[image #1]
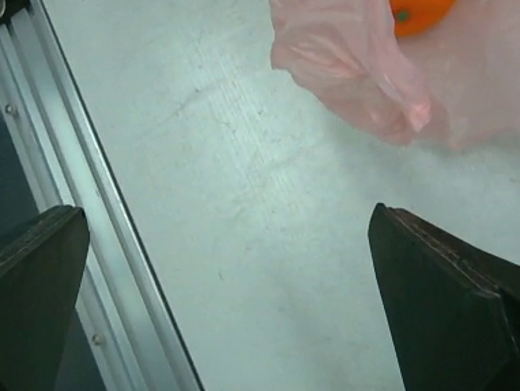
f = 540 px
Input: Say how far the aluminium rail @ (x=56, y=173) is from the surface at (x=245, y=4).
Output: 24.0 cm
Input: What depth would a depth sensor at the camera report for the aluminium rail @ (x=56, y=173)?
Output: 50.2 cm
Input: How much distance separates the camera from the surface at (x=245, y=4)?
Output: 43.2 cm
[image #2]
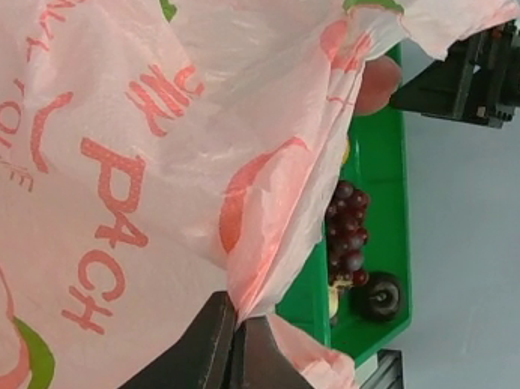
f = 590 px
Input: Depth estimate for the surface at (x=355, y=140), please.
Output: 75.6 cm
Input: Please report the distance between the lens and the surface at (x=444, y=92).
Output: 56.6 cm
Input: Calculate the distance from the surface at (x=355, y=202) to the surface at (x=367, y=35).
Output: 46.3 cm
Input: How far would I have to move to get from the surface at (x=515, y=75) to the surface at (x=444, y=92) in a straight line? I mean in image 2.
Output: 6.4 cm
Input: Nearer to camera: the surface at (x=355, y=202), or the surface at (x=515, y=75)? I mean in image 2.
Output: The surface at (x=515, y=75)
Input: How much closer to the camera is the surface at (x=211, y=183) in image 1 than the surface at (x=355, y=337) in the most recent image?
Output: 21.2 cm
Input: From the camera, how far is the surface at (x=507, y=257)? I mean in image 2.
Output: 76.5 cm
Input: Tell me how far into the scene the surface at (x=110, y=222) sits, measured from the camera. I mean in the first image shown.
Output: 48.5 cm
